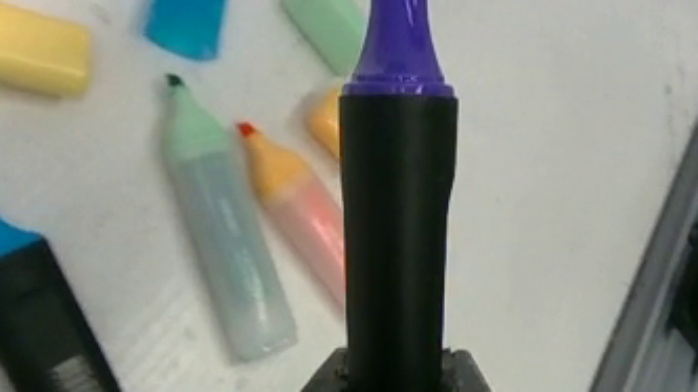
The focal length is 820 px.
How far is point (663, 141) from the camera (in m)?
0.502
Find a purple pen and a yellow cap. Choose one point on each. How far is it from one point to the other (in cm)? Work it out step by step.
Purple pen: pixel (399, 197), depth ≈ 10.8 cm
Yellow cap: pixel (15, 47), depth ≈ 24.2 cm
Difference in the image plane ≈ 13.4 cm
Depth difference = 24.2 - 10.8 = 13.4 cm
Total distance = √(difference in the image plane² + depth difference²) = √(13.4² + 13.4²) = 19.0 cm
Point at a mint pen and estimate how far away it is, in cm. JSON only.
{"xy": [227, 229], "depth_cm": 27.9}
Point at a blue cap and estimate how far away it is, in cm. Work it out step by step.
Location: (187, 7)
Edges: (147, 2), (224, 15)
Size in the image = √((224 - 147)² + (15 - 2)²) = 78 px
Real size ≈ 2.6 cm
Distance = focal length × real size / size in the image = 820 × 2.6 / 78 = 27.3 cm
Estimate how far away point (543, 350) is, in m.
0.389
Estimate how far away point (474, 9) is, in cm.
41.0
